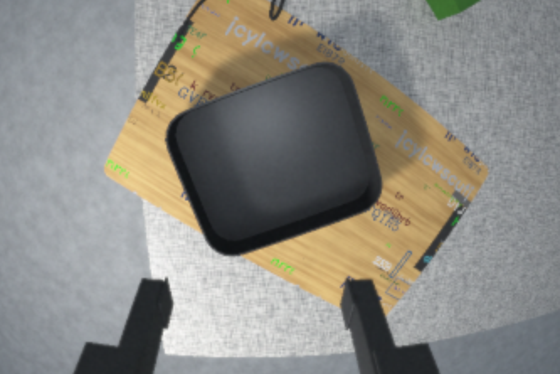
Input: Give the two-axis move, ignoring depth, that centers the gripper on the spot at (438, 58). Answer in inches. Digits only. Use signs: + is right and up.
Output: 9.5, 2.5
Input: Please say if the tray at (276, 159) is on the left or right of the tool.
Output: right
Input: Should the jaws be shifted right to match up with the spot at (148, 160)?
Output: No
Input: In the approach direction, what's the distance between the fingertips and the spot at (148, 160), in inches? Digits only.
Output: 11.5
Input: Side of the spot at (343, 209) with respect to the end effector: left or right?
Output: right
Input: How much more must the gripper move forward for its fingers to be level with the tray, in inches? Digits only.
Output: 11.4
